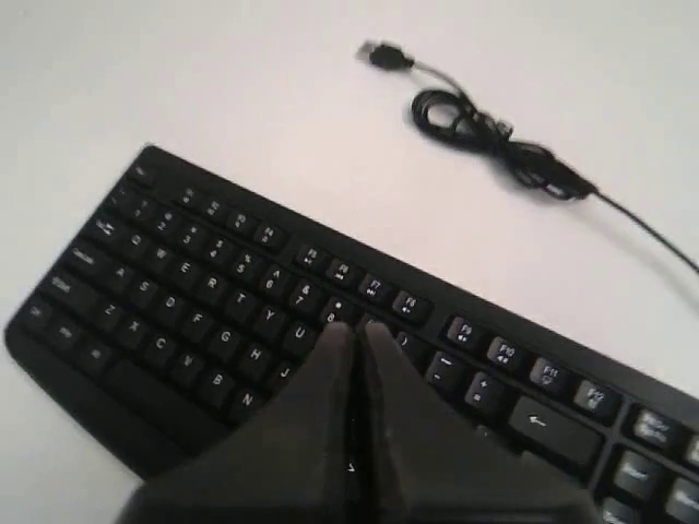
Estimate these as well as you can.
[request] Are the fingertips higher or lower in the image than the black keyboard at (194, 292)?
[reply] Lower.
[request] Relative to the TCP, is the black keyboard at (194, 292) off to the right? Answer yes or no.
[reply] No.
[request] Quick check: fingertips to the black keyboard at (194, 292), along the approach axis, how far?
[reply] 154 mm.
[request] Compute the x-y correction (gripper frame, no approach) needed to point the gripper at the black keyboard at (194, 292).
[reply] Left: 80 mm, down: 50 mm.
